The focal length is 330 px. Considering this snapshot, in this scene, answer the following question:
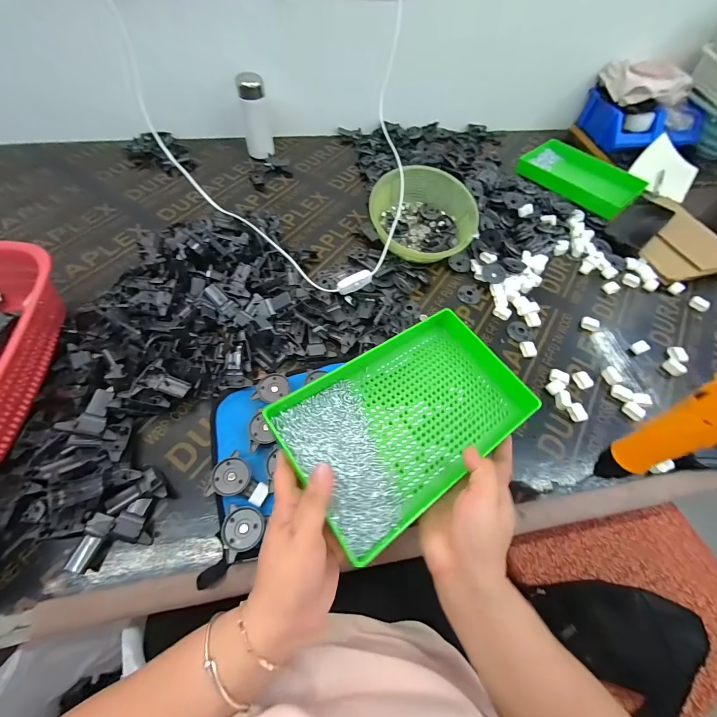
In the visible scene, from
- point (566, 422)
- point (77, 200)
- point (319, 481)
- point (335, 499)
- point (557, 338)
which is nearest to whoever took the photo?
point (319, 481)

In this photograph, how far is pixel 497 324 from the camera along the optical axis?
1.833ft

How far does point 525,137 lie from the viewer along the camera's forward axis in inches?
36.05

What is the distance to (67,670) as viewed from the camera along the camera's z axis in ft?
1.758

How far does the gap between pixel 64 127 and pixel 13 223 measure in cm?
55.3

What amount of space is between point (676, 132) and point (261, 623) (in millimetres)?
1272

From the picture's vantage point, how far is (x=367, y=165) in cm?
75.5

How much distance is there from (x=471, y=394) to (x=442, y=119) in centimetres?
167.2

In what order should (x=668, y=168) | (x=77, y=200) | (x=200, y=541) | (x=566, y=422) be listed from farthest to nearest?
(x=668, y=168) > (x=77, y=200) > (x=566, y=422) > (x=200, y=541)

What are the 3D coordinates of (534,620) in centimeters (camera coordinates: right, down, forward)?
(13.9, 20.6, 25.9)

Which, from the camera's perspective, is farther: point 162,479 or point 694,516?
point 694,516

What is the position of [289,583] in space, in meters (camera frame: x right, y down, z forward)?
(-0.047, 0.154, 0.225)

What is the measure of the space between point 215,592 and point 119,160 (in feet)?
2.857

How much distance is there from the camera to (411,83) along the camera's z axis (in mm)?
1506

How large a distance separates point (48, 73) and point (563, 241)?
4.363 feet

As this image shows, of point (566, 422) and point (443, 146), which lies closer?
point (566, 422)

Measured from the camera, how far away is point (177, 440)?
430 millimetres

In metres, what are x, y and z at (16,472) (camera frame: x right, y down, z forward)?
(-0.391, 0.131, 0.376)

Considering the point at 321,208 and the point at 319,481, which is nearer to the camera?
the point at 319,481

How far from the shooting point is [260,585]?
0.765 ft

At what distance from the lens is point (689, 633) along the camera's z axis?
1.740 feet

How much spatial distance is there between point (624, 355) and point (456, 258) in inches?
12.67

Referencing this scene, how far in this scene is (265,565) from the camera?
0.237 meters
